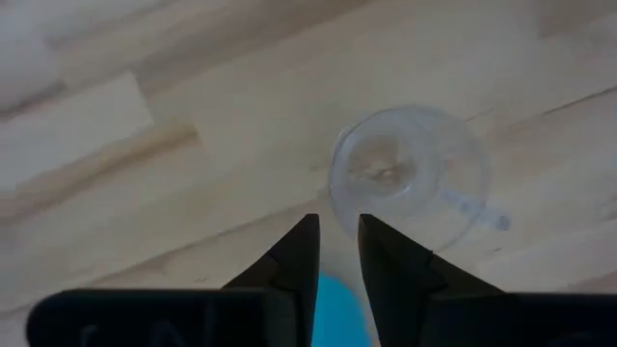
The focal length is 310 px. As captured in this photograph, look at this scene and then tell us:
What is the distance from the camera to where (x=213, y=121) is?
8.96 inches

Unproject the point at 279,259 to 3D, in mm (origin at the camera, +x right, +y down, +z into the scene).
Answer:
(-7, 19, 70)

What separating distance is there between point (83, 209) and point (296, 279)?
0.252 metres

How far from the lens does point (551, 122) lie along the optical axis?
0.722 ft

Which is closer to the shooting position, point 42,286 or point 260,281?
point 260,281

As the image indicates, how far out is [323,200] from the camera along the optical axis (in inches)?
9.31

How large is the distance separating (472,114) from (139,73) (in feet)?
0.788

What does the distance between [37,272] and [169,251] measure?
11.6 cm

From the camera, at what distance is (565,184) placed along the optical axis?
0.749 ft

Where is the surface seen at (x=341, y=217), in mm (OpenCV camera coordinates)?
(24, 31, 239)

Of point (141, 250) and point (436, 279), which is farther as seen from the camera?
point (141, 250)

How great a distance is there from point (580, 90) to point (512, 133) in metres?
0.053

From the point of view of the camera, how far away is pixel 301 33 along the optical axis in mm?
214

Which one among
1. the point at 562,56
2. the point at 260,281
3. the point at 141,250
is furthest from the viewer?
the point at 141,250

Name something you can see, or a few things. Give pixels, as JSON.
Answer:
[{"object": "clear cup", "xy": [410, 173]}]

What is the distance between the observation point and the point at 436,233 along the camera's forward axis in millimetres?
239

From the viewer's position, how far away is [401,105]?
0.726ft

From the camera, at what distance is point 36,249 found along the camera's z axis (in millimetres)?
252
